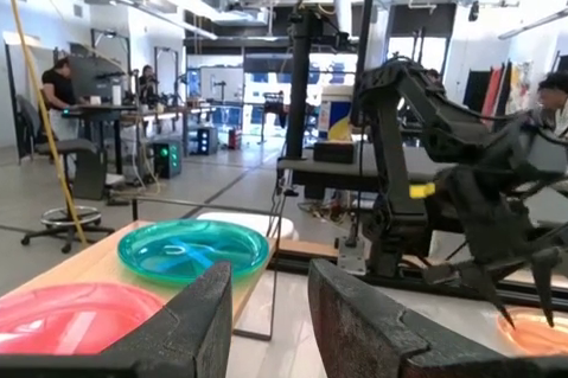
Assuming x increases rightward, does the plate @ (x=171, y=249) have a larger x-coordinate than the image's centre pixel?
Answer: no
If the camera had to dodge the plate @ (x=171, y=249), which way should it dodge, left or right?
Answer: right
